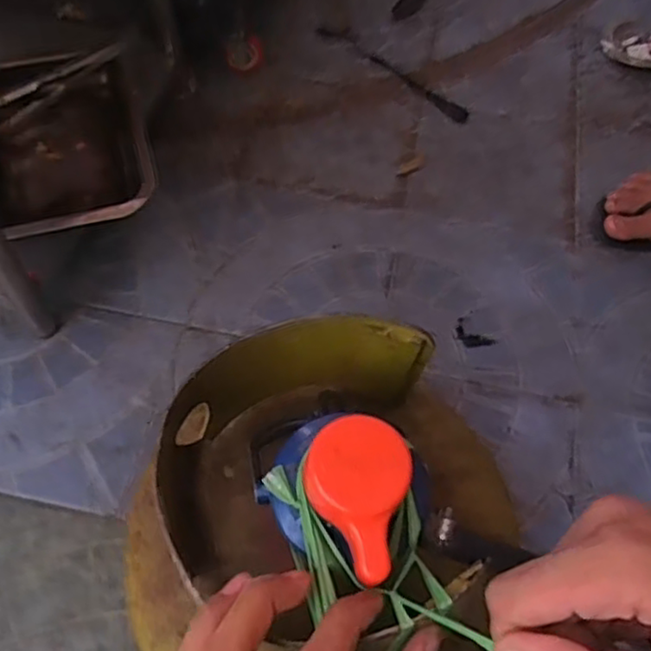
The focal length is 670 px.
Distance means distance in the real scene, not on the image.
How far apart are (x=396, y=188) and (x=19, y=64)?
0.435 metres

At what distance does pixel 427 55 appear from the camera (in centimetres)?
89.5

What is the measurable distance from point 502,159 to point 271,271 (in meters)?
0.312

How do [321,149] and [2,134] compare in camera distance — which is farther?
[321,149]

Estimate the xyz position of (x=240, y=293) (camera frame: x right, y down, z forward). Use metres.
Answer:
(-0.088, -0.033, 0.695)

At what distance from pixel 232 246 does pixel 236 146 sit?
0.135m

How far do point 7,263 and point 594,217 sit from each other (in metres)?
0.612

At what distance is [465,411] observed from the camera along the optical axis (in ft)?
2.109

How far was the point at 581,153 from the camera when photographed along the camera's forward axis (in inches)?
32.29

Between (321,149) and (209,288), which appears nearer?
(209,288)

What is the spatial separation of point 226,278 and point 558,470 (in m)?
0.377

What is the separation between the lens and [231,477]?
1.339 ft

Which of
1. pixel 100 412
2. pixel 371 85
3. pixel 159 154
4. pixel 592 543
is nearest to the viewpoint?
pixel 592 543

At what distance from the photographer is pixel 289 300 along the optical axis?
2.255 feet

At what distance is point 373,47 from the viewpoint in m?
0.883

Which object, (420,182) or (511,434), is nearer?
(511,434)

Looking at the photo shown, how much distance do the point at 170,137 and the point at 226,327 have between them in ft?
0.837

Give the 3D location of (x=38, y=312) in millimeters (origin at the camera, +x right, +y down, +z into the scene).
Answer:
(-266, -12, 620)

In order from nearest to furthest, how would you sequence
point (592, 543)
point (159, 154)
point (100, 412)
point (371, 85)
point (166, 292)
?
point (592, 543) → point (100, 412) → point (166, 292) → point (159, 154) → point (371, 85)

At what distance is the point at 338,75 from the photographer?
0.863 m

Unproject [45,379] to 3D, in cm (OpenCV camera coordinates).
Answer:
(-26.7, 5.1, 63.8)

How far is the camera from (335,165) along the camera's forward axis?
0.786 meters

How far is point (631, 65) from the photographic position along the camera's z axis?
87.5 cm
